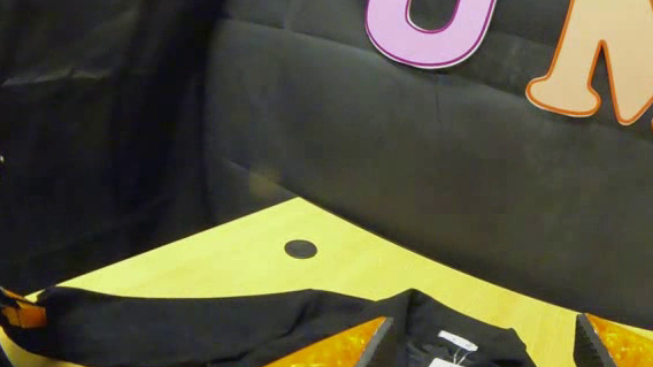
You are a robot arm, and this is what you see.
Q: How far from the camera would you say the surface at (271, 160) is, in cm? No need to be exact.
A: about 89 centimeters
Q: In this picture, how far from the camera is the surface at (389, 307), in cm? No need to be exact.
A: about 46 centimeters
Q: How much distance separates the camera from the surface at (190, 147), in cm? No need to be exact.
A: about 105 centimeters
Q: Estimate how far from the lens the surface at (300, 246) is. Measure in cm. No need to be exact.
A: about 63 centimeters
